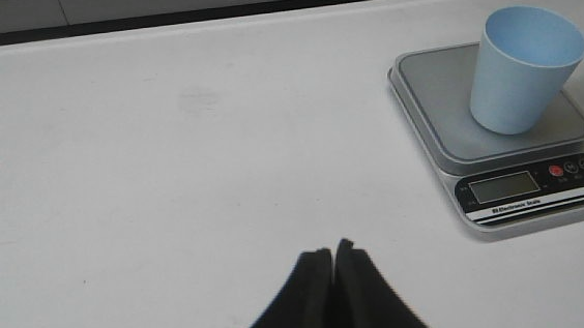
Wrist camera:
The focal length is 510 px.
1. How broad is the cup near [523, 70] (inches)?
About 2.8 in.
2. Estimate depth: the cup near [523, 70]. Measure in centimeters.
About 36.6 cm.
